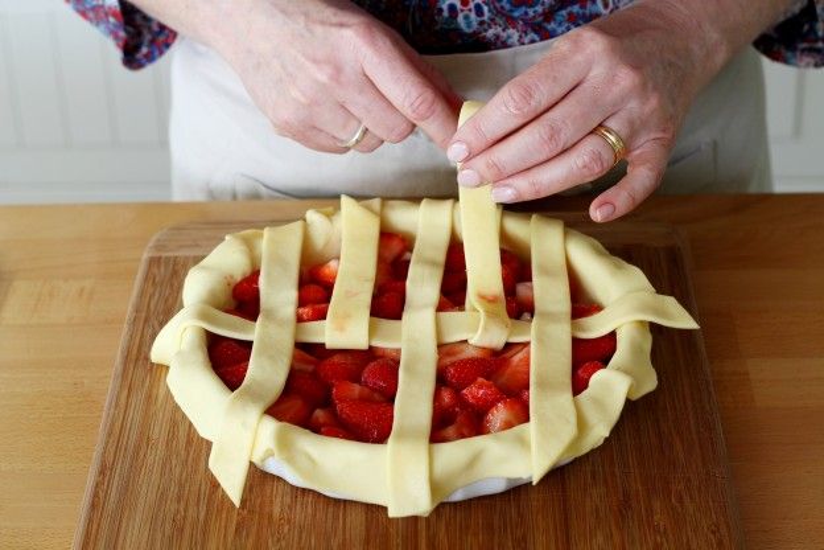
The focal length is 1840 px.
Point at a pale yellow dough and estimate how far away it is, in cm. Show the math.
Position in the image: (417, 384)
Edges: (152, 360), (695, 324)
Span in pixels = sqrt((695 - 152)^2 + (360 - 324)^2) = 544 px
Actual span: about 27.7 cm
Distance = focal length * actual span / span in pixels = 1840 * 27.7 / 544 = 93.7 cm
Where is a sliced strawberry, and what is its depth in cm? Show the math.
Position in the image: (367, 419)
Edges: (338, 410), (391, 427)
Span in pixels = sqrt((391 - 338)^2 + (427 - 410)^2) = 56 px
Actual span: about 2.8 cm
Distance = focal length * actual span / span in pixels = 1840 * 2.8 / 56 = 92.0 cm
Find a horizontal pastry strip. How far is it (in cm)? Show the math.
Position in the image: (446, 323)
Edges: (157, 339), (688, 315)
Span in pixels = sqrt((688 - 157)^2 + (339 - 315)^2) = 532 px
Actual span: about 28.0 cm
Distance = focal length * actual span / span in pixels = 1840 * 28.0 / 532 = 96.8 cm
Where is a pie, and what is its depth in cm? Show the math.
Position in the image: (410, 348)
Edges: (152, 360), (695, 324)
Span in pixels = sqrt((695 - 152)^2 + (360 - 324)^2) = 544 px
Actual span: about 28.5 cm
Distance = focal length * actual span / span in pixels = 1840 * 28.5 / 544 = 96.4 cm
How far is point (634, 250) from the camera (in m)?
1.069
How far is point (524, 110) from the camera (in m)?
0.942
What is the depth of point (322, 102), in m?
0.998
